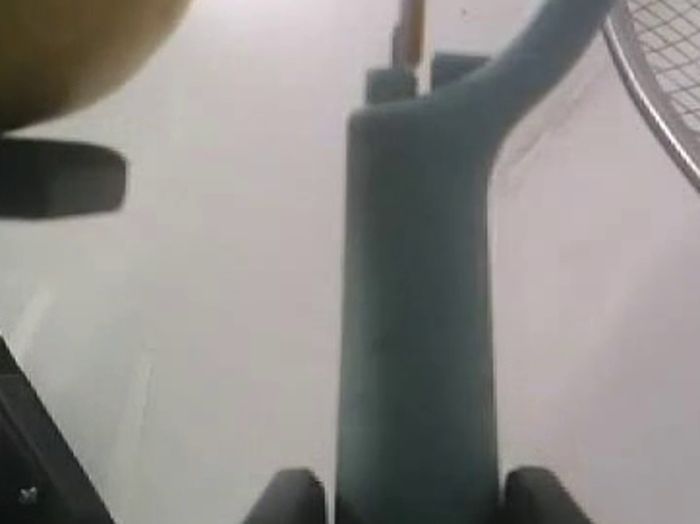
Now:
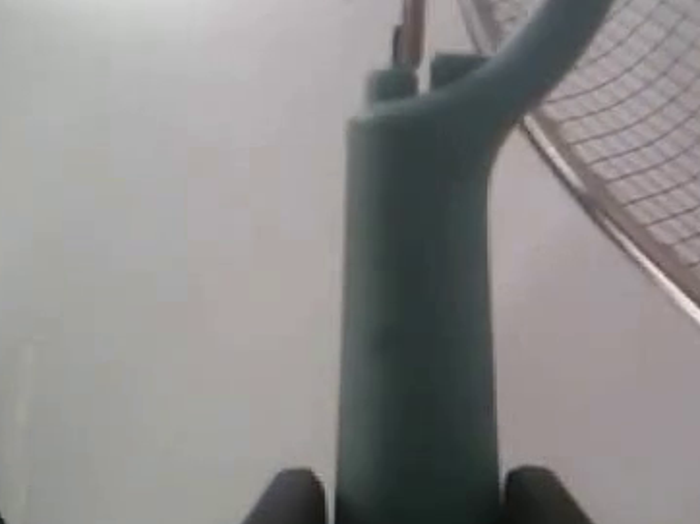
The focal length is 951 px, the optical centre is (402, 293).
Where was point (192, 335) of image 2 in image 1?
[303, 344]
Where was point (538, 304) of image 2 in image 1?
[662, 318]
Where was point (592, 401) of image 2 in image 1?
out of view
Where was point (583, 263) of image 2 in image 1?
out of view
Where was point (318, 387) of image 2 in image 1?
hidden
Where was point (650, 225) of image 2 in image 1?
out of view
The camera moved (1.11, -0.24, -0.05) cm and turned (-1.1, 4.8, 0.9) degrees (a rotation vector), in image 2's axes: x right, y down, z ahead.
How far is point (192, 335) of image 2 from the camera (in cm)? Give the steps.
Match in image 1: (303, 344)
Lens distortion: small
Without the rotation = (303, 344) rotated by (1.1, -4.8, -0.9) degrees = (222, 328)
Shift in x = 222 − 192 = 30 px
Pixels from centre = 222 − 402 = -180 px
Depth = (focal length × move right − pixels from centre × move ahead) / shift = (951 × 1.11 − (-180) × (-0.05)) / 30 = (1055.61 − 9) / 30 = 1046.61 / 30 = 34.9 cm
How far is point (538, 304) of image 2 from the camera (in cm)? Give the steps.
Match in image 1: (662, 318)
Lens distortion: small
Without the rotation = (662, 318) rotated by (1.1, -4.8, -0.9) degrees = (578, 296)
Shift in x = 578 − 538 = 40 px
Pixels from centre = 578 − 402 = 176 px
Depth = (focal length × move right − pixels from centre × move ahead) / shift = (951 × 1.11 − 176 × (-0.05)) / 40 = (1055.61 − (-8.8)) / 40 = 1064.41 / 40 = 26.6 cm
